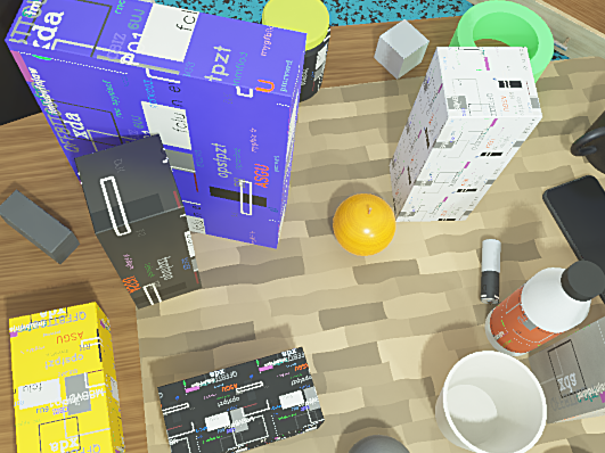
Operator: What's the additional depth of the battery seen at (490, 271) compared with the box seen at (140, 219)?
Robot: 7.9 inches more distance.
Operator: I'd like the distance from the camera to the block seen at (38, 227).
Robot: About 25.4 inches from the camera.
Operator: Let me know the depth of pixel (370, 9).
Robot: Roughly 64.1 inches.
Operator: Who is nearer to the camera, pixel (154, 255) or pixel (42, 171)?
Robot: Pixel (154, 255), I think.
